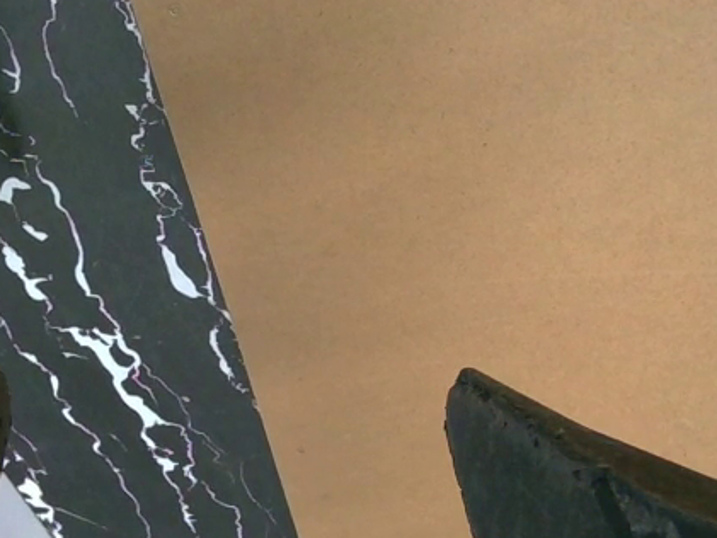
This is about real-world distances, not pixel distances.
distance pixel x=566, y=222 to pixel x=128, y=513	260 mm
pixel x=552, y=225 camera distance	275 mm
pixel x=695, y=351 range from camera	296 mm
